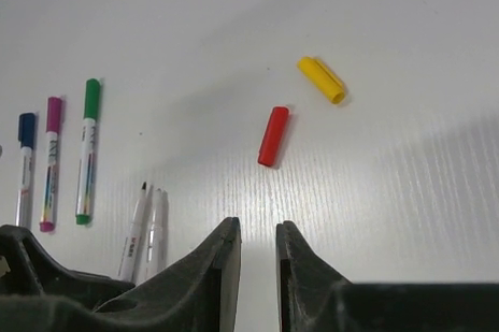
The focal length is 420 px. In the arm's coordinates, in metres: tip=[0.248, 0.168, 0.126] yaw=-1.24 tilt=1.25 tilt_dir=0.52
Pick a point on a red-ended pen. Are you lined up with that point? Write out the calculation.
Red-ended pen: at (277, 123)
Spot straight below the gripper: (367, 262)
Offset right in the picture ≈ -0.054 m
Offset up in the picture ≈ 0.097 m
Picture right, in the arm's axes = (cos(yaw), sin(yaw)) = (cos(-1.24), sin(-1.24)) = (0.325, -0.946)
Picture up, in the arm's axes = (-sin(yaw), cos(yaw)) = (0.946, 0.325)
Move = offset right × picture right + offset up × picture up = -0.054 × (0.325, -0.946) + 0.097 × (0.946, 0.325) = (0.074, 0.083) m
Target = tip + move = (0.248, 0.168) + (0.074, 0.083) = (0.322, 0.251) m
Distance to move = √(0.074² + 0.083²) = 0.111 m
Lined up (within 0.02 m)? 0.111 ≥ 0.02, so no
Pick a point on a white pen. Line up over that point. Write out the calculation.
White pen: at (127, 272)
Spot straight below the gripper: (367, 262)
Offset right in the picture ≈ -0.187 m
Offset up in the picture ≈ 0.002 m
Picture right, in the arm's axes = (cos(yaw), sin(yaw)) = (cos(-1.24), sin(-1.24)) = (0.325, -0.946)
Picture up, in the arm's axes = (-sin(yaw), cos(yaw)) = (0.946, 0.325)
Move = offset right × picture right + offset up × picture up = -0.187 × (0.325, -0.946) + 0.002 × (0.946, 0.325) = (-0.059, 0.178) m
Target = tip + move = (0.248, 0.168) + (-0.059, 0.178) = (0.189, 0.346) m
Distance to move = √((-0.059)² + 0.178²) = 0.188 m
Lined up before moving (within 0.02 m)? 0.188 ≥ 0.02, so no
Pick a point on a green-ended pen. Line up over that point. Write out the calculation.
Green-ended pen: at (93, 89)
Spot straight below the gripper: (367, 262)
Offset right in the picture ≈ -0.249 m
Offset up in the picture ≈ 0.173 m
Picture right, in the arm's axes = (cos(yaw), sin(yaw)) = (cos(-1.24), sin(-1.24)) = (0.325, -0.946)
Picture up, in the arm's axes = (-sin(yaw), cos(yaw)) = (0.946, 0.325)
Move = offset right × picture right + offset up × picture up = -0.249 × (0.325, -0.946) + 0.173 × (0.946, 0.325) = (0.083, 0.292) m
Target = tip + move = (0.248, 0.168) + (0.083, 0.292) = (0.331, 0.460) m
Distance to move = √(0.083² + 0.292²) = 0.304 m
Lined up before moving (within 0.02 m)? 0.304 ≥ 0.02, so no
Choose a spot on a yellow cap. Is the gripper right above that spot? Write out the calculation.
Yellow cap: at (313, 68)
Spot straight below the gripper: (367, 262)
Offset right in the picture ≈ -0.026 m
Offset up in the picture ≈ 0.131 m
Picture right, in the arm's axes = (cos(yaw), sin(yaw)) = (cos(-1.24), sin(-1.24)) = (0.325, -0.946)
Picture up, in the arm's axes = (-sin(yaw), cos(yaw)) = (0.946, 0.325)
Move = offset right × picture right + offset up × picture up = -0.026 × (0.325, -0.946) + 0.131 × (0.946, 0.325) = (0.115, 0.067) m
Target = tip + move = (0.248, 0.168) + (0.115, 0.067) = (0.363, 0.235) m
Distance to move = √(0.115² + 0.067²) = 0.133 m
Lined up (within 0.02 m)? 0.133 ≥ 0.02, so no
